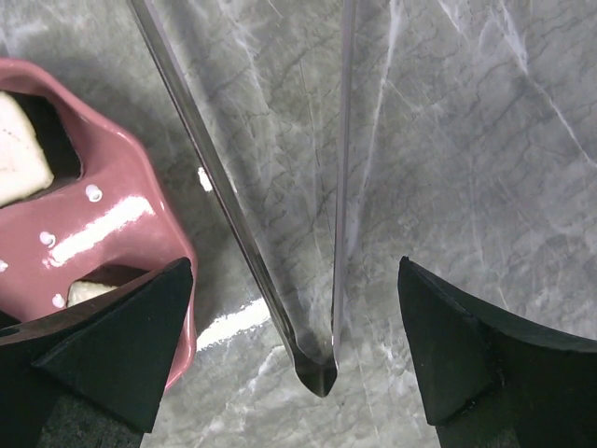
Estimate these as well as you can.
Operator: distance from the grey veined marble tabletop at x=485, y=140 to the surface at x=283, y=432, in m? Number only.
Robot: 0.186
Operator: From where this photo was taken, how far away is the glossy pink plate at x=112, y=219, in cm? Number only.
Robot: 17.0
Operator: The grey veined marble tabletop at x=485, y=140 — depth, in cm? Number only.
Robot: 16.5
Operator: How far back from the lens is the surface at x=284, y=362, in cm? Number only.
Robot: 19.5
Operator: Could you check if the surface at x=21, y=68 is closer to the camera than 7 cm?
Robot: no
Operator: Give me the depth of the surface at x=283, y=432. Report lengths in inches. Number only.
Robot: 8.1
